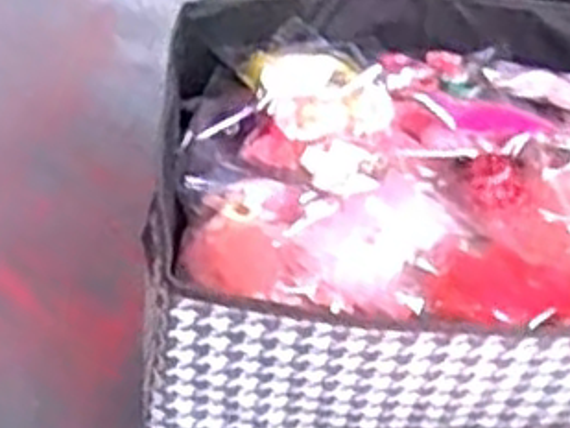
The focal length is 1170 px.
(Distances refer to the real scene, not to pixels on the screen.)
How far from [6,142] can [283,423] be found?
2.512 feet

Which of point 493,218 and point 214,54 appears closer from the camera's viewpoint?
point 493,218

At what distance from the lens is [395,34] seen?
3.133ft

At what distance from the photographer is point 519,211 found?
77.6cm

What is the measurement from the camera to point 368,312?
71.0 centimetres

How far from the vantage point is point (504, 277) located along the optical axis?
0.745 meters

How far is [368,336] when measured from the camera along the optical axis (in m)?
0.678

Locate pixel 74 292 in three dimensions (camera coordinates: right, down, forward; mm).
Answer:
(-212, 79, 1178)

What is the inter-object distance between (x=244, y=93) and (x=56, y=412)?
37.8cm

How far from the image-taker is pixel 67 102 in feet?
4.889

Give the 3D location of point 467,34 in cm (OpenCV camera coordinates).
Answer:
(14.9, -14.6, 96.0)

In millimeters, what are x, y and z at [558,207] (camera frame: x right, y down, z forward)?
(181, -4, 779)

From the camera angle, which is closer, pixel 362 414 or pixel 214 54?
pixel 362 414

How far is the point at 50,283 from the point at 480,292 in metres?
0.574

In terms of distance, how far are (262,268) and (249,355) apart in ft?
0.184

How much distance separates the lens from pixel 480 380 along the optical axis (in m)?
0.712

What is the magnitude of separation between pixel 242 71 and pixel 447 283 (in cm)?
25.7

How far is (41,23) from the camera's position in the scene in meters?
1.584

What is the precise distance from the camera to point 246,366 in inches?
27.98

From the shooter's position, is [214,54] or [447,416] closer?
[447,416]

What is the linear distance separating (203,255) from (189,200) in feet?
0.278
